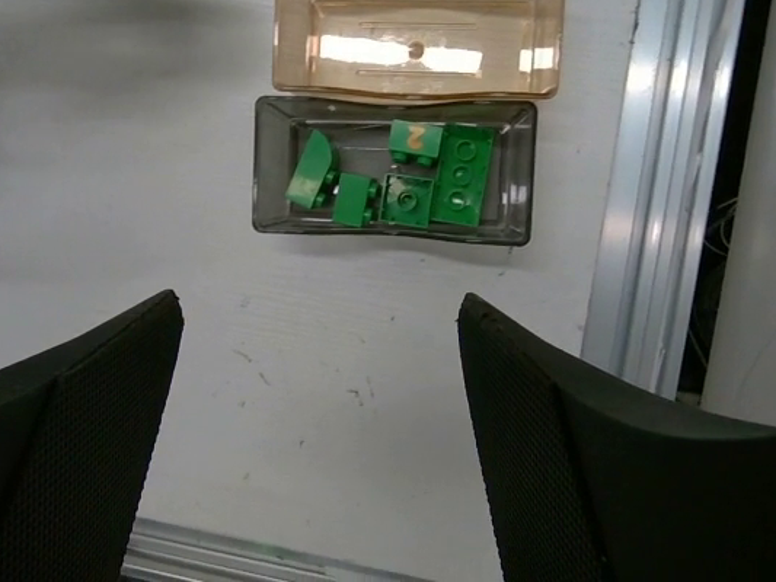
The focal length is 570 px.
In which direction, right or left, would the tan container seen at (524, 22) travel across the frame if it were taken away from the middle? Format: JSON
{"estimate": "right"}
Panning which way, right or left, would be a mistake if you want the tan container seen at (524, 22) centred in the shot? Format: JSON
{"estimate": "left"}
